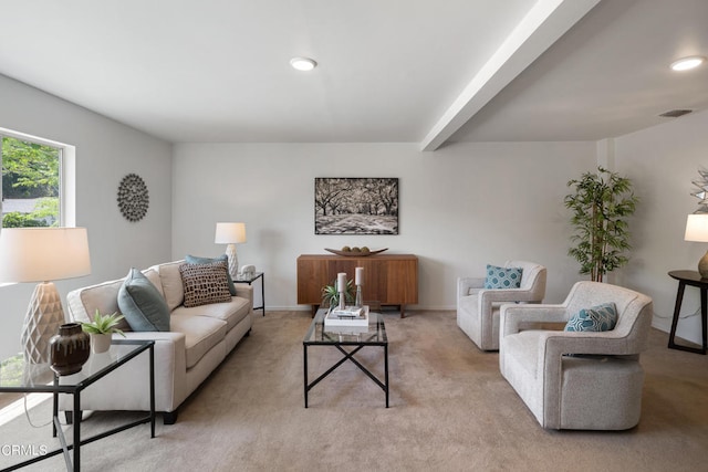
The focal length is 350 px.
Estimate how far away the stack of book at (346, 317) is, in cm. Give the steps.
Endpoints: (324, 317), (369, 317)
Physical size: about 36.4 cm
Size in the image = 369 - 324 = 45 px
Distance from the camera = focal length * physical size / size in the image = 350 * 36.4 / 45 = 283.1 cm
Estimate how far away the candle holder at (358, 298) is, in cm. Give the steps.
Endpoints: (359, 285), (359, 308)
Physical size: about 20.1 cm
Size in the image = 308 - 285 = 23 px
Distance from the camera = focal length * physical size / size in the image = 350 * 20.1 / 23 = 305.9 cm
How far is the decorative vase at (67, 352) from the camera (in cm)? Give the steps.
Endpoints: (70, 322), (70, 375)
Physical size: about 24.9 cm
Size in the image = 375 - 322 = 53 px
Distance from the camera = focal length * physical size / size in the image = 350 * 24.9 / 53 = 164.4 cm
